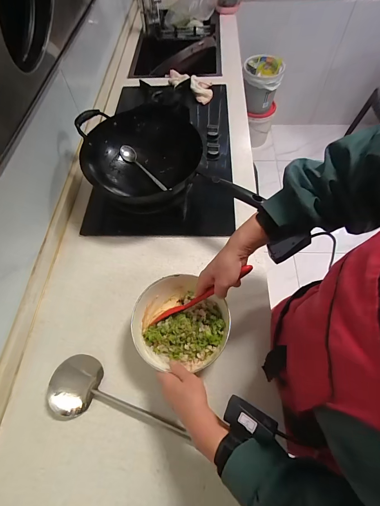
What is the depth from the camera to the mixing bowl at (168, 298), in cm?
57.2
